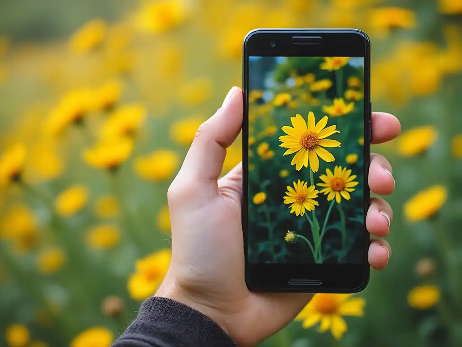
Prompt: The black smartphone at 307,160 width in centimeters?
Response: 7.3 cm

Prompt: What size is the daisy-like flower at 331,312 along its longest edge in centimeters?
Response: 4.7 cm

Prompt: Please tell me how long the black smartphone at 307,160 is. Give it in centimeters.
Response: 15.4 cm

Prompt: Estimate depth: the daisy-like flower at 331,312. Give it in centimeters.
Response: 50.0 cm

